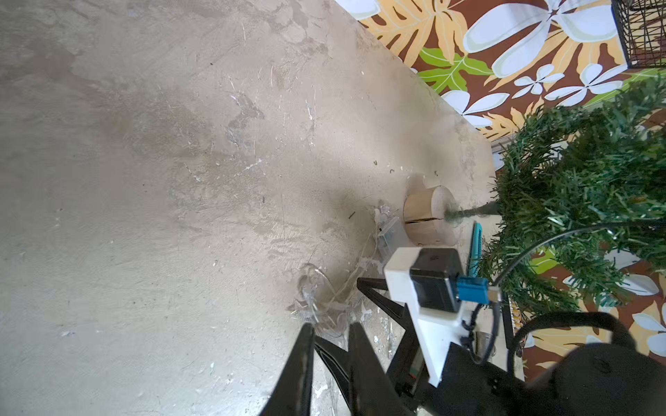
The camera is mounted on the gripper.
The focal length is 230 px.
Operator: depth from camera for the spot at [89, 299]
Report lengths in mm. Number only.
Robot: 157
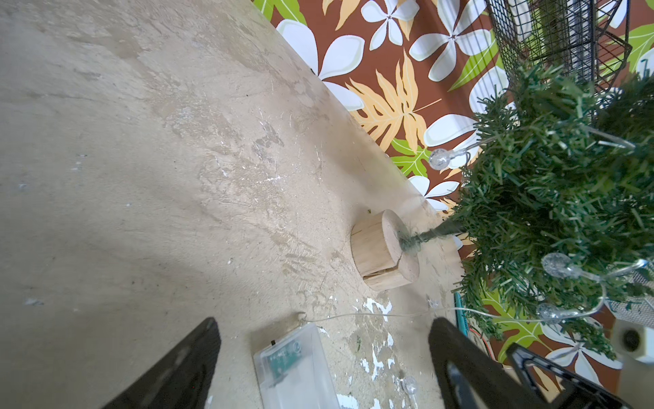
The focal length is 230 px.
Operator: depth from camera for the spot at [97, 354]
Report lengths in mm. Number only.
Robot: 108
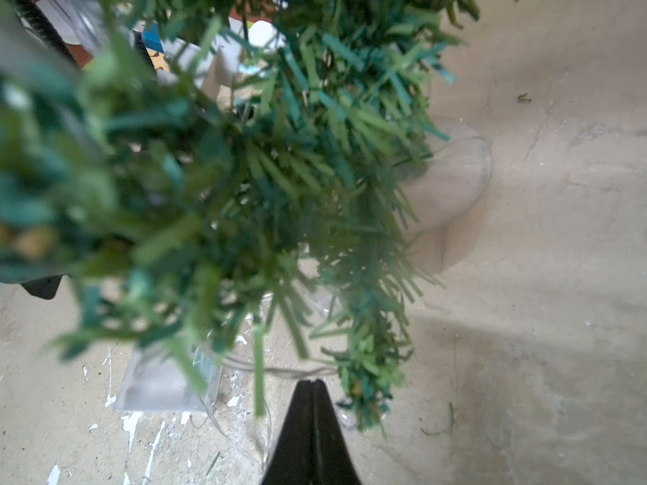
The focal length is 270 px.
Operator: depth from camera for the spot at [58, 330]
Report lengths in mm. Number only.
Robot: 284
